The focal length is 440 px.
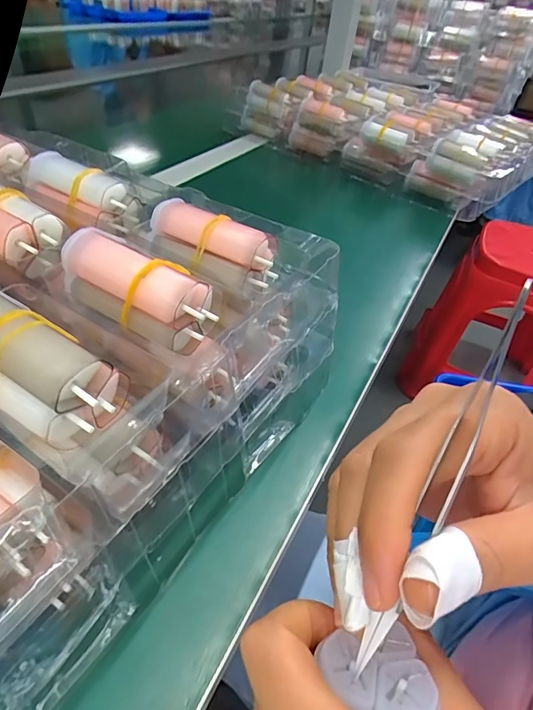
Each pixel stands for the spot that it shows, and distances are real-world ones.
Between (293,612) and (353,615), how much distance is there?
25mm

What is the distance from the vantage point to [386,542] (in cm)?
12.2

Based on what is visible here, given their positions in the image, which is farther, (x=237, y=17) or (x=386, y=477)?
(x=237, y=17)

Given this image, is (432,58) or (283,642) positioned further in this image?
(432,58)

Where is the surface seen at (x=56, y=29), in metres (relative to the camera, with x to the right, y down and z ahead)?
(-0.777, -1.207, 1.614)

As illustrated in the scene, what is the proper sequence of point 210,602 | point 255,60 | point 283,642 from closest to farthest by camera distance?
point 283,642, point 210,602, point 255,60

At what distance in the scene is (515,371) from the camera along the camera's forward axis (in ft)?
4.669

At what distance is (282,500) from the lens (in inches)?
8.97

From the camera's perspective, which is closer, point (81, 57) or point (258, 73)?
point (81, 57)

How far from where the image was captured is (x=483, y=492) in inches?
5.72

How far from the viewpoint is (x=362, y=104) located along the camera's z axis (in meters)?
0.600

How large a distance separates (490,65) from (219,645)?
1.074 meters

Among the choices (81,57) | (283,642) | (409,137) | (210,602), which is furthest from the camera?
(81,57)

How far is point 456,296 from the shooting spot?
3.664 feet

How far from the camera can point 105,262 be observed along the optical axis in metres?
0.185

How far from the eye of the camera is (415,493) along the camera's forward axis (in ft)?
0.404

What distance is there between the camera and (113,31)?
149.3 cm

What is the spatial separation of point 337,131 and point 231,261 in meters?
0.439

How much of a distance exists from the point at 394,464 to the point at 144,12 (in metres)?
1.893

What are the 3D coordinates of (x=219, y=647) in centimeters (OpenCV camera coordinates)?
(-1.9, 11.9, 17.6)

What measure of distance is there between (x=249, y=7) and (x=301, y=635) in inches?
83.29

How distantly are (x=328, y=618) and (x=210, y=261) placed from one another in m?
0.159

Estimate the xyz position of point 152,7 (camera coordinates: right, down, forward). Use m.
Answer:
(-0.400, -1.215, 1.520)
